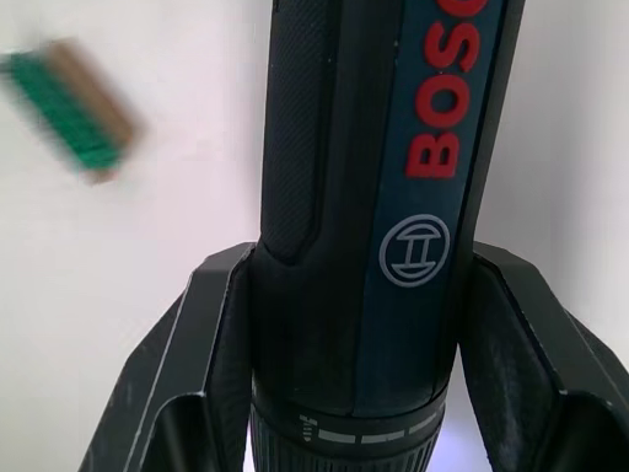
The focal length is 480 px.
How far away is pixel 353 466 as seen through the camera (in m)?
0.08

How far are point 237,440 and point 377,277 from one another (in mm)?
34

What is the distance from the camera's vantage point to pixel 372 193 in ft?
0.22

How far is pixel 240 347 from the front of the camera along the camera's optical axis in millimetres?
77

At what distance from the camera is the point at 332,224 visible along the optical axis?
2.73 inches

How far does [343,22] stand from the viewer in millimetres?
61

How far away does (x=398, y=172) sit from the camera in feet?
0.21

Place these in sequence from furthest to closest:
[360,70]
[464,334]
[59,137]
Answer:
[59,137], [464,334], [360,70]

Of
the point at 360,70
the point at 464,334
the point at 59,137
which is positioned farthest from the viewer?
the point at 59,137

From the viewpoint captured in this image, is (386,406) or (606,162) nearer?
(386,406)

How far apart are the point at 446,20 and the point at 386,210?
1.03 inches

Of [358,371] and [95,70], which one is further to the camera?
[95,70]

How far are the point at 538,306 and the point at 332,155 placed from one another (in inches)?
1.46

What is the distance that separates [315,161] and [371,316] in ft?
0.08

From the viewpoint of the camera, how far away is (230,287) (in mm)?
77

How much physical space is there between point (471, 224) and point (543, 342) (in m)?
0.02

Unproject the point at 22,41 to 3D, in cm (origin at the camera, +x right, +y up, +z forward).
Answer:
(-10.6, 7.0, 16.8)

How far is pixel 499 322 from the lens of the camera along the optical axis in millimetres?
74

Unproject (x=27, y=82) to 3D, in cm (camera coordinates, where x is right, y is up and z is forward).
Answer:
(-9.3, 5.0, 15.2)

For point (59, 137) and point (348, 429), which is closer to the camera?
point (348, 429)

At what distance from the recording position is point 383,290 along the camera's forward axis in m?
0.07

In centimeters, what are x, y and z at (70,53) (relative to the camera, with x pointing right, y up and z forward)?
(-8.4, 6.2, 16.0)
